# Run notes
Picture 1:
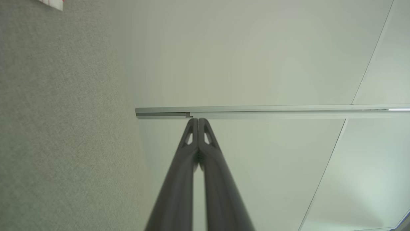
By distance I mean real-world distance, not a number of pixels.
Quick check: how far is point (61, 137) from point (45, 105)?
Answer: 3.9cm
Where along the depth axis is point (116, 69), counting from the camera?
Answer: 30.4cm
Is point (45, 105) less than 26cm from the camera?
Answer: Yes
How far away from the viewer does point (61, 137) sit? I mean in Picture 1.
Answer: 17.6cm
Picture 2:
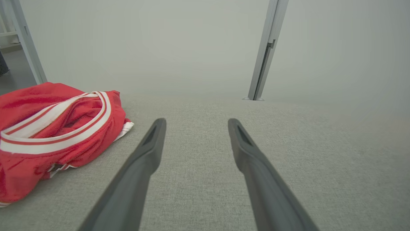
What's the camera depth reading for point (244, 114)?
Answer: 38.1cm
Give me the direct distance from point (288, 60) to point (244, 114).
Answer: 47.2cm
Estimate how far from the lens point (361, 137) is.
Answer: 33.2cm
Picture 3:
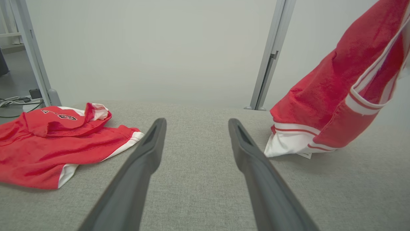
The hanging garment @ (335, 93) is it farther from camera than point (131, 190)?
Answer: Yes
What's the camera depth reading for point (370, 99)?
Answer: 18.5cm
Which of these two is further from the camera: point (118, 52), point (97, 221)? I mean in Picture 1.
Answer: Point (118, 52)
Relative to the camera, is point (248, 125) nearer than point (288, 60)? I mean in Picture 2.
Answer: Yes
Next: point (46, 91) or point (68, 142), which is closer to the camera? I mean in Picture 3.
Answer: Point (68, 142)
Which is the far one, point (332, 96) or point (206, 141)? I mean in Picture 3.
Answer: Point (206, 141)
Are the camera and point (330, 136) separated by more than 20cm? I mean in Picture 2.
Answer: Yes
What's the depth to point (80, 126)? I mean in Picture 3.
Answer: 29.5cm
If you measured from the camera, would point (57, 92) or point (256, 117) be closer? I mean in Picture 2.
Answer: Point (57, 92)
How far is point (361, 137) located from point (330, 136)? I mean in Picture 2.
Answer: 7.2cm
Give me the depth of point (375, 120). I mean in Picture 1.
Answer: 81.3cm
